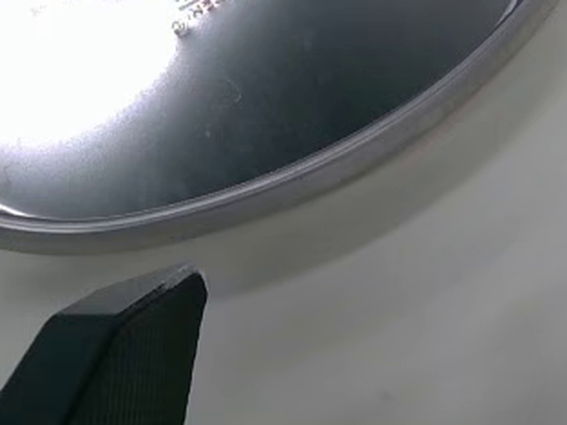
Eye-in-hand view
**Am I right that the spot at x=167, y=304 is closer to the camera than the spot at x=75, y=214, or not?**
yes

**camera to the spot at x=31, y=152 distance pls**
161 mm from the camera.

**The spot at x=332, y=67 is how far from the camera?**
Somewhere near 163 mm.

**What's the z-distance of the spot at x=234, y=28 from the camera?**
That's 165 mm.

